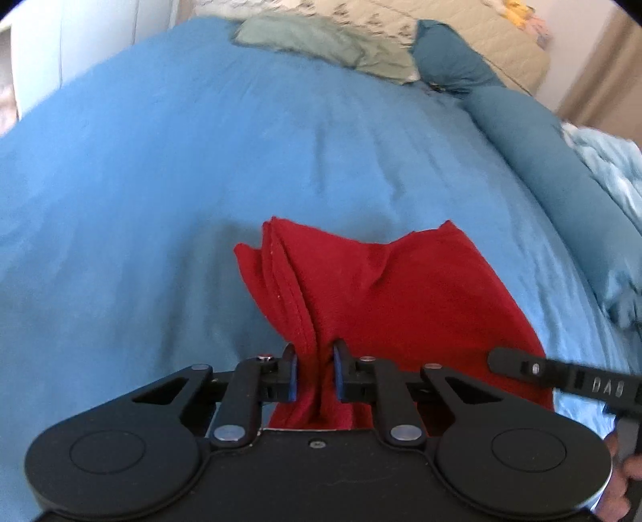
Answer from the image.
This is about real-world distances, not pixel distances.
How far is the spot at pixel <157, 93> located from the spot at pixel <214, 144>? 23.2 cm
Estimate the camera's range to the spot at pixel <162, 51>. 57.5 cm
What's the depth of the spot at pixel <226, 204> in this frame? 30.3 cm
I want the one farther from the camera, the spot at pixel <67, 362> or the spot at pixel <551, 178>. the spot at pixel <551, 178>
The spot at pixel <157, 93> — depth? 41.4 cm
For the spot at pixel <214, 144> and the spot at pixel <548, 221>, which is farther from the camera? the spot at pixel <548, 221>
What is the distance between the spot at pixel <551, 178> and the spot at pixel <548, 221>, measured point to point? 12.2 cm
